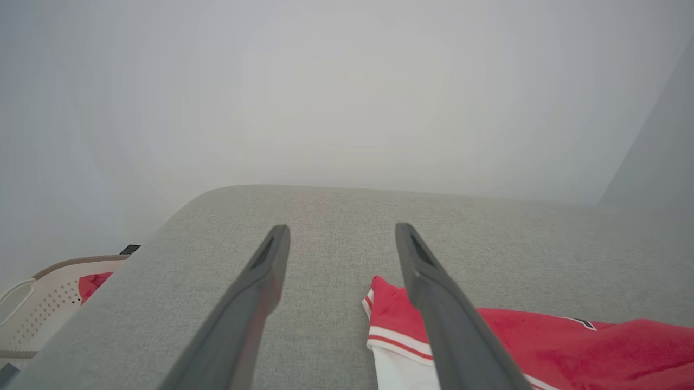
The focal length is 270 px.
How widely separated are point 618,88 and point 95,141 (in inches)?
50.46

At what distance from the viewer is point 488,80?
22.86 inches

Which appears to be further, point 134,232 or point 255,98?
point 134,232

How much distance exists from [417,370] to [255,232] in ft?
0.83

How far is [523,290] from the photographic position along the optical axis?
0.901ft

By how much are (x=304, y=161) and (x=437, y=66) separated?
378 mm

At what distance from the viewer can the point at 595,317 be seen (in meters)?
0.25

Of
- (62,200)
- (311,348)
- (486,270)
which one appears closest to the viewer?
(311,348)

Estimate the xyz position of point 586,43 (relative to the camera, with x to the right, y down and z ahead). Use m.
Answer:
(0.503, -0.301, 0.533)

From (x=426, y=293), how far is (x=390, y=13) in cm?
58.5

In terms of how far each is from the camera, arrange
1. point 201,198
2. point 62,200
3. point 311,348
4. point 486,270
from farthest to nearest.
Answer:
point 62,200
point 201,198
point 486,270
point 311,348

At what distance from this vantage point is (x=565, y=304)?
261mm

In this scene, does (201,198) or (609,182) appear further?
(609,182)

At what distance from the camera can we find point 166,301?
265 millimetres

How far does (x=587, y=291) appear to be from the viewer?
0.902 feet

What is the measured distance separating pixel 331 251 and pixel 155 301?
189 mm

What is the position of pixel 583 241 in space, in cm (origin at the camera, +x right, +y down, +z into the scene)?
(32.6, 7.5, 35.5)

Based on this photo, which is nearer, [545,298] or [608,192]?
[545,298]

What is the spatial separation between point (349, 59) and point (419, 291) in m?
0.58

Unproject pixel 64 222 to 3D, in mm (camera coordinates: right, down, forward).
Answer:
(-706, 90, 641)

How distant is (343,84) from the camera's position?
594 millimetres

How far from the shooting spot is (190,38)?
0.56m

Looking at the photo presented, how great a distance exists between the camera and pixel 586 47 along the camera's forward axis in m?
0.54
